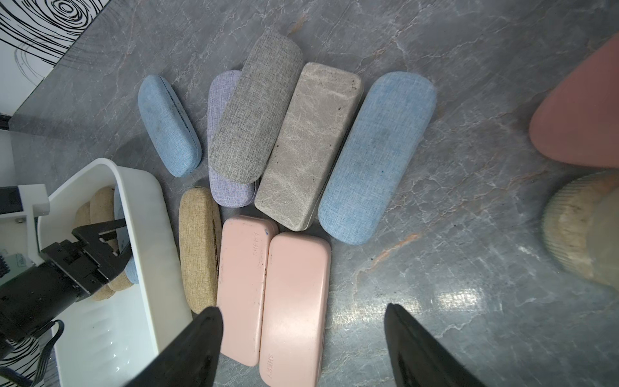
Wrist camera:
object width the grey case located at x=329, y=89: 0.067 metres.
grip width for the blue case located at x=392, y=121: 0.059 metres.
